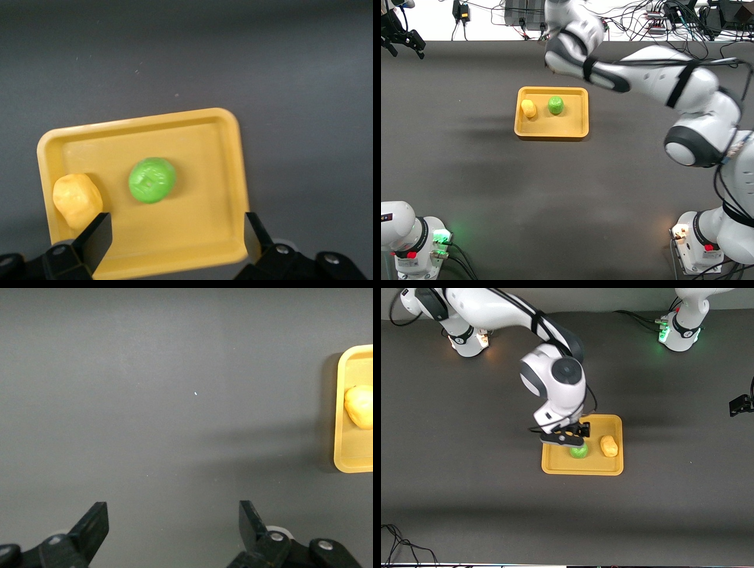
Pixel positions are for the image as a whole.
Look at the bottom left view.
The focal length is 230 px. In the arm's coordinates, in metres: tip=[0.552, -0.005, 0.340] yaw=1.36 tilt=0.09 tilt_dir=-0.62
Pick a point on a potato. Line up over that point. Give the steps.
Potato: pixel (361, 406)
Spot straight below the gripper: (189, 432)
Gap right in the image ≈ 0.333 m
Gap up in the image ≈ 0.056 m
Image right, in the arm's axes = (cos(yaw), sin(yaw)) = (cos(1.36), sin(1.36)) = (0.209, 0.978)
Image up, in the arm's axes = (-sin(yaw), cos(yaw)) = (-0.978, 0.209)
Move = gap right × image right + gap up × image up = 0.333 × (0.209, 0.978) + 0.056 × (-0.978, 0.209) = (0.015, 0.337) m
Goal = tip + move = (0.552, -0.005) + (0.015, 0.337) = (0.567, 0.332) m
Distance to move = √(0.015² + 0.337²) = 0.337 m
Lined up before moving (within 0.02 m)? 0.337 ≥ 0.02, so no
